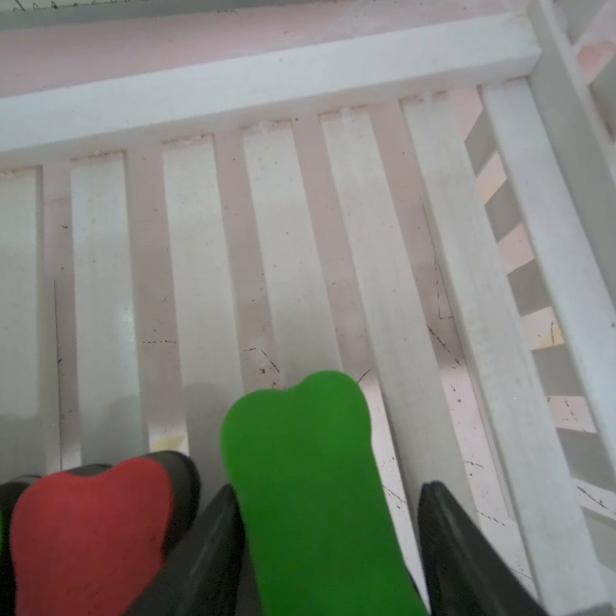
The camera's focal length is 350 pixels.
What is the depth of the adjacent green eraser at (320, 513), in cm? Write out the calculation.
Real span ≈ 3.3 cm
Edge pixels: (246, 535), (384, 495)
Span in the image = √((384 - 246)² + (535 - 495)²) = 144 px
Distance = focal length · real span / span in the image = 350 · 3.3 / 144 = 8.0 cm
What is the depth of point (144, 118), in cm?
12.0
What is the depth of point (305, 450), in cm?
8.5
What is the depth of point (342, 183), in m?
0.12
